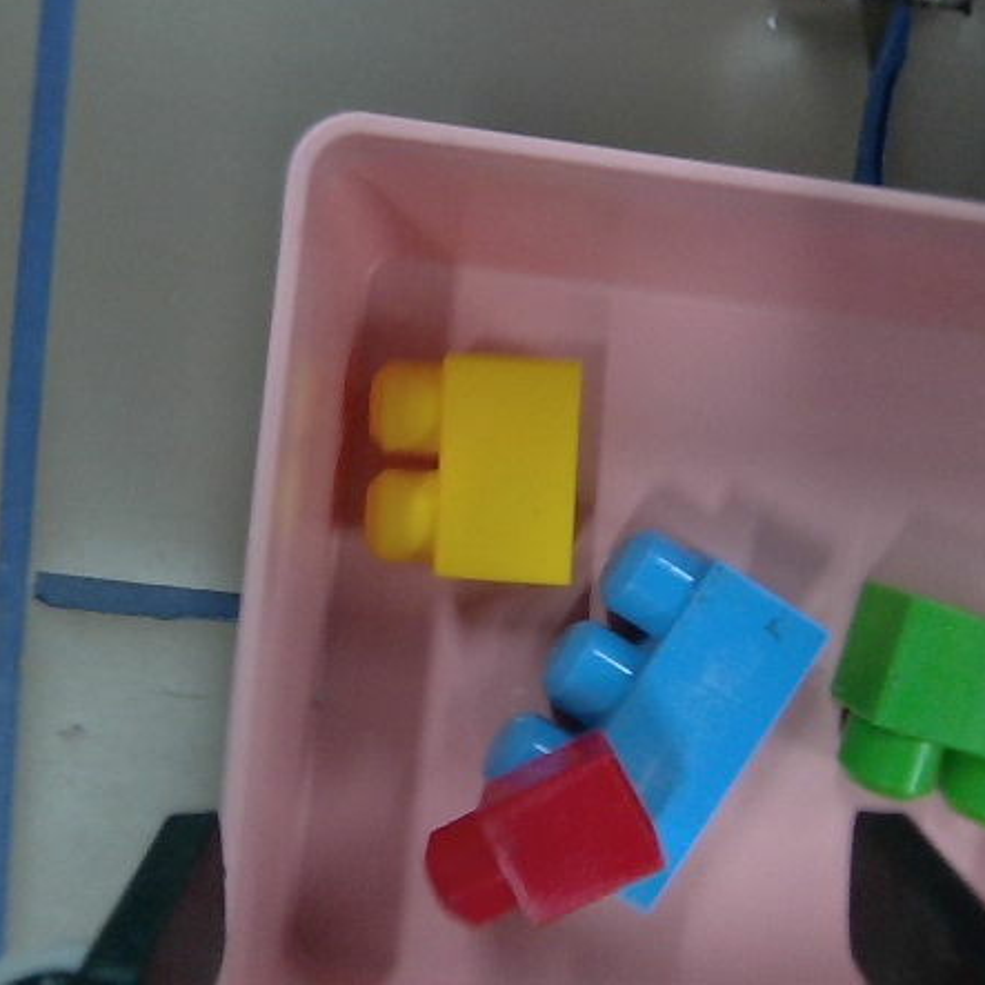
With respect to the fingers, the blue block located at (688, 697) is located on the right.
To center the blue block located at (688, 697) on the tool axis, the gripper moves 49 mm right and 23 mm down.
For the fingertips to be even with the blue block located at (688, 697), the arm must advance 123 mm.
